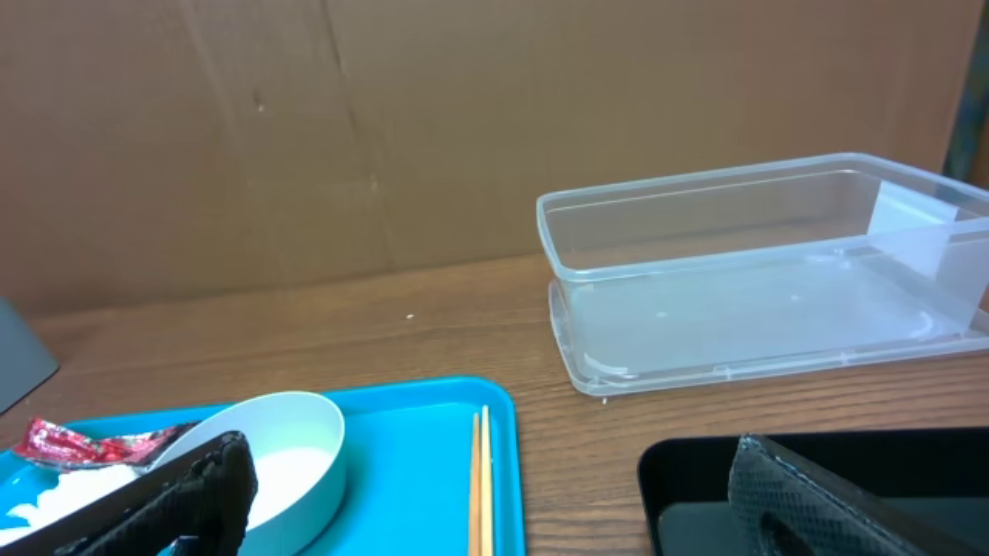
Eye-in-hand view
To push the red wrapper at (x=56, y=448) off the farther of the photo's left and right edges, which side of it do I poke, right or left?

Left

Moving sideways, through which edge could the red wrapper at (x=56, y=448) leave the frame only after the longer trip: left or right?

Right

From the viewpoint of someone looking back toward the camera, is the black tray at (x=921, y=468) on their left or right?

Left

